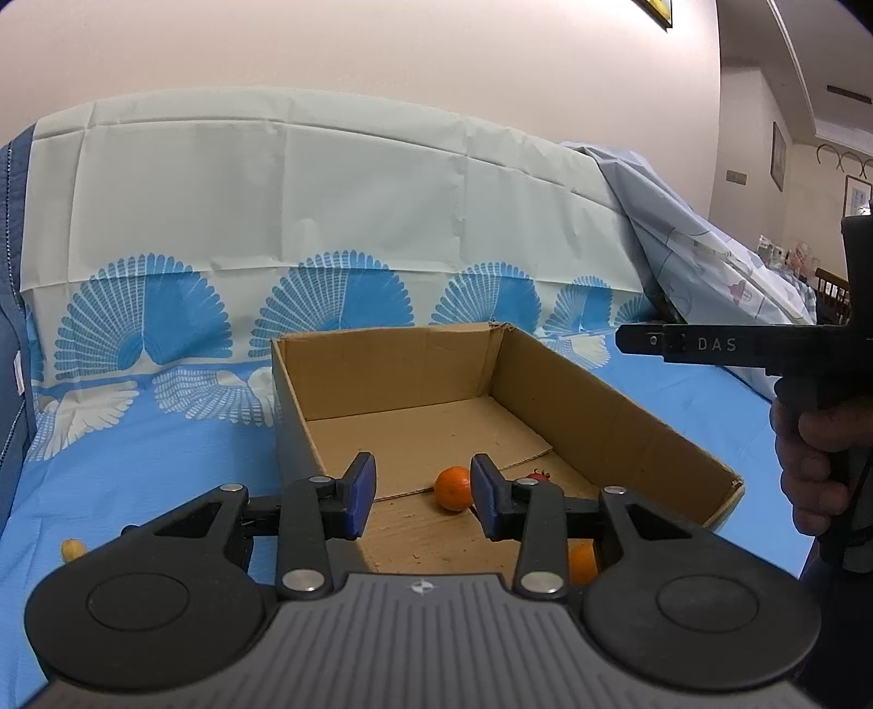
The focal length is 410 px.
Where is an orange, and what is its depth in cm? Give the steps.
Location: (453, 491)
Endpoints: (450, 467), (455, 511)
Size in pixels = √((455 − 450)² + (511 − 467)²) = 44 px
Actual size ≈ 3.9 cm
Depth = focal length × actual size / size in pixels = 410 × 3.9 / 44 = 36.3 cm
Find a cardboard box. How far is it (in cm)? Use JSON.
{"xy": [419, 397], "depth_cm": 48.3}
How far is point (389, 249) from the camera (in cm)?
63.1
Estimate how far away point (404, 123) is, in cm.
58.9
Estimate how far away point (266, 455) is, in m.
0.41
